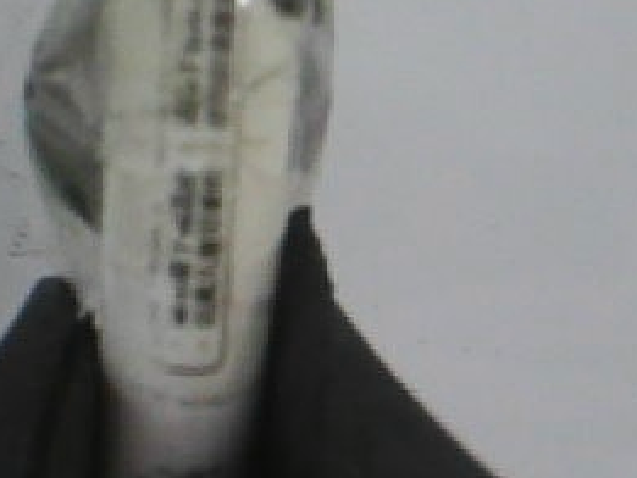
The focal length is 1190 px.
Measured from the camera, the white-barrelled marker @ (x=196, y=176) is 97 millimetres away.
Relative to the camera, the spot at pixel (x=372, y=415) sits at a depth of 95 millimetres.
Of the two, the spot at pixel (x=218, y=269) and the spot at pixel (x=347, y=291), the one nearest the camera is the spot at pixel (x=218, y=269).
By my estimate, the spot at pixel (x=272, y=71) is 97 millimetres from the camera.
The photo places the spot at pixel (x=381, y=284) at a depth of 215 millimetres.
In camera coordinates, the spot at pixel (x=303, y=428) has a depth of 97 millimetres.
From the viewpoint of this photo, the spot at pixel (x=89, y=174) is 103 millimetres away.
